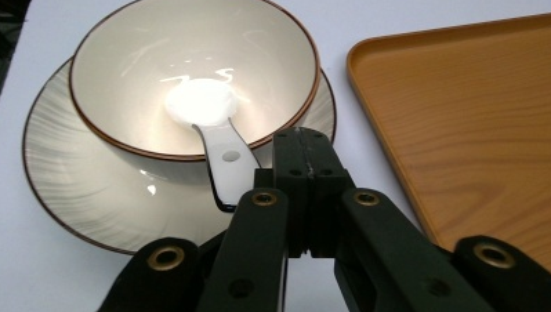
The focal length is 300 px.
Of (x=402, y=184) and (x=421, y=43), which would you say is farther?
(x=421, y=43)

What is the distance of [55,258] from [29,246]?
0.061 ft

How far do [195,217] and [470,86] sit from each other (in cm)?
22.5

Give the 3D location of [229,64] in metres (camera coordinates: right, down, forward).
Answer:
(-0.028, -0.057, 0.185)

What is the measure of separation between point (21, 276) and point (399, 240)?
185 mm

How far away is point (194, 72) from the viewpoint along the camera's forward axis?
0.607ft

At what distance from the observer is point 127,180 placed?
17.7cm

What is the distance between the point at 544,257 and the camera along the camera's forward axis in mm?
166

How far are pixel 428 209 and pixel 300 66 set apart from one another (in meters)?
0.113

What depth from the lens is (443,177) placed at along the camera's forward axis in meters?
0.189

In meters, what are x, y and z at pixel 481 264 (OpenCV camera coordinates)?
(0.039, 0.021, 0.057)

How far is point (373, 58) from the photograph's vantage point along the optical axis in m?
0.243

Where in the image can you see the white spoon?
(210,126)

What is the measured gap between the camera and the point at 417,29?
272mm

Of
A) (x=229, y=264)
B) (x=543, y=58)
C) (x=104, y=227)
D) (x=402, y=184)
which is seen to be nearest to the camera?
(x=229, y=264)

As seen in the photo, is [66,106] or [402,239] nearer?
[402,239]

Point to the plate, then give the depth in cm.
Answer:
(102,200), 16.8 cm

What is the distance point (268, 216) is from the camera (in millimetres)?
69

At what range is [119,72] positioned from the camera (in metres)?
0.159
